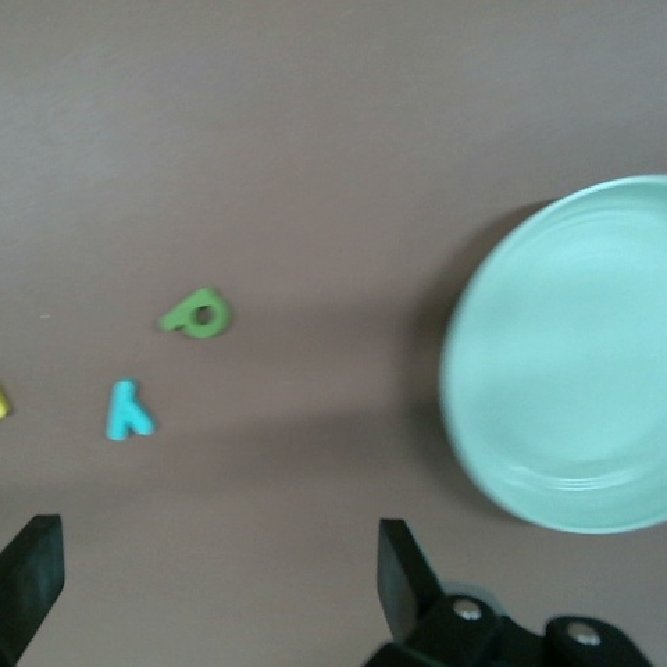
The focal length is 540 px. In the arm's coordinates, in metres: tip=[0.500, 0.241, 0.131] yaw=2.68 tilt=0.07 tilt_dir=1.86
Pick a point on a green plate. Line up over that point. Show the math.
Green plate: pixel (584, 356)
Going straight down, the gripper lands at: (227, 399)
Gap right in the image: about 0.206 m
Gap up in the image: about 0.020 m
Image right, in the arm's axes = (cos(yaw), sin(yaw)) = (cos(2.68), sin(2.68)) = (-0.895, 0.445)
Image up, in the arm's axes = (-sin(yaw), cos(yaw)) = (-0.445, -0.895)
Move = gap right * image right + gap up * image up = 0.206 * (-0.895, 0.445) + 0.020 * (-0.445, -0.895) = (-0.193, 0.074) m
Goal = tip + move = (0.500, 0.241) + (-0.193, 0.074) = (0.307, 0.315) m
Distance to move = sqrt((-0.193)^2 + 0.074^2) = 0.207 m
Lined up before moving (within 0.02 m)? 0.207 >= 0.02, so no
